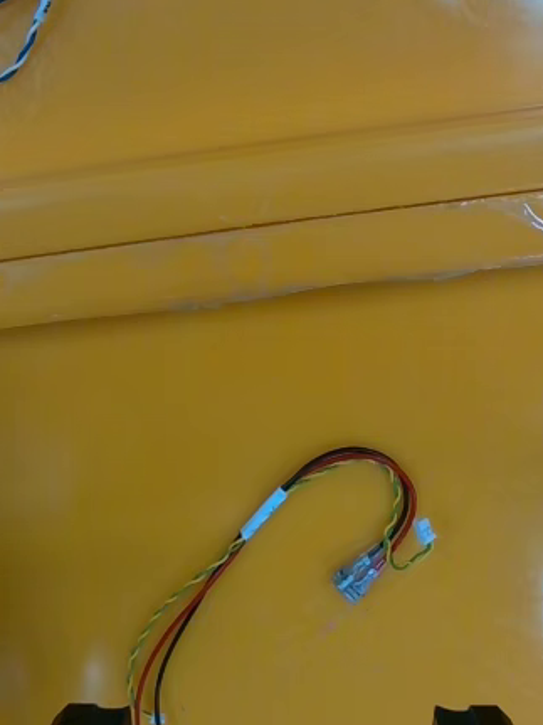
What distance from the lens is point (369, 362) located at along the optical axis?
224 mm

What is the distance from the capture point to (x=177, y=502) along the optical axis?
0.24 meters

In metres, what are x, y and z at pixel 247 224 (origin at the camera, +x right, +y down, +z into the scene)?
(-0.005, -0.030, 0.150)

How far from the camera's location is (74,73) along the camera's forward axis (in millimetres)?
203

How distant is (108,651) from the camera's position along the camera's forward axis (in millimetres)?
257

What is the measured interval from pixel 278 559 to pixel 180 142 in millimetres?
149

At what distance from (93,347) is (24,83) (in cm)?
8.3

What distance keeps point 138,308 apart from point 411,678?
19.3 centimetres

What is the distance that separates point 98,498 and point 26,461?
2.9 centimetres

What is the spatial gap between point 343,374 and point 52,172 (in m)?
0.11

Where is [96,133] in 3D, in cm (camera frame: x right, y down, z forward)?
(-5.3, -7.0, 20.7)

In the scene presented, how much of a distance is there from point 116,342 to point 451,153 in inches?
4.99

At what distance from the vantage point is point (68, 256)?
153mm

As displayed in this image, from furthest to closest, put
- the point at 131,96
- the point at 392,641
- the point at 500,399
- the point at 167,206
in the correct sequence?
the point at 392,641 > the point at 500,399 > the point at 131,96 > the point at 167,206

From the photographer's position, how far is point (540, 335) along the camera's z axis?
220 mm

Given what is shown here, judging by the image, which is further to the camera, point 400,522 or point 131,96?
point 400,522

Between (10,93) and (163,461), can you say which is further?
(163,461)

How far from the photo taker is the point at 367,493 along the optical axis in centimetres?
23.7

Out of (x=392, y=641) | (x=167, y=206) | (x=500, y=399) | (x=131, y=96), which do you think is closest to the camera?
(x=167, y=206)

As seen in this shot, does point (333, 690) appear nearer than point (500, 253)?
No

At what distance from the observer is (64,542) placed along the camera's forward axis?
9.64 inches

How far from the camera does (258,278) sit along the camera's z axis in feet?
0.50

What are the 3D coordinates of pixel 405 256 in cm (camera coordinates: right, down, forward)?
(3.0, -2.4, 15.0)
